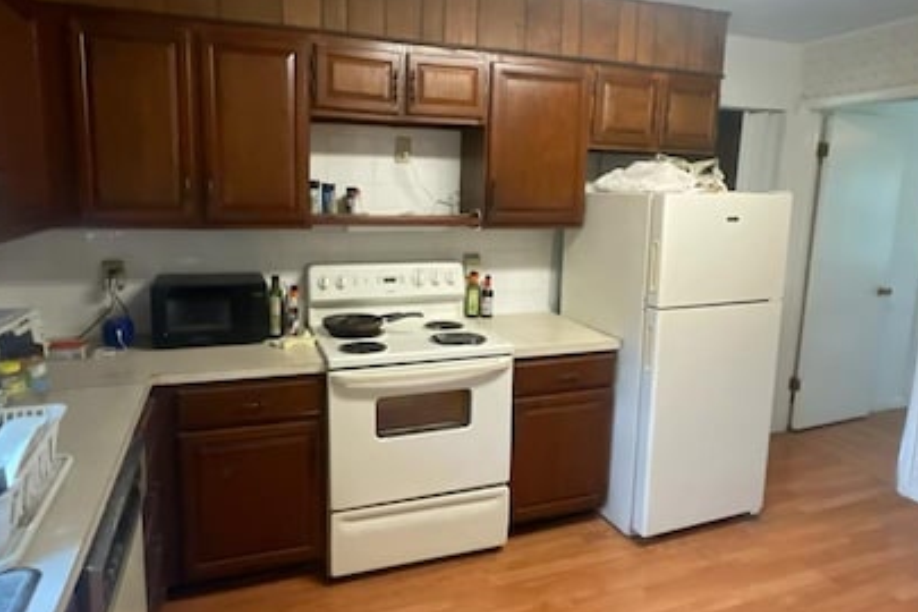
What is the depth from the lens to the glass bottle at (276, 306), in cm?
262.3
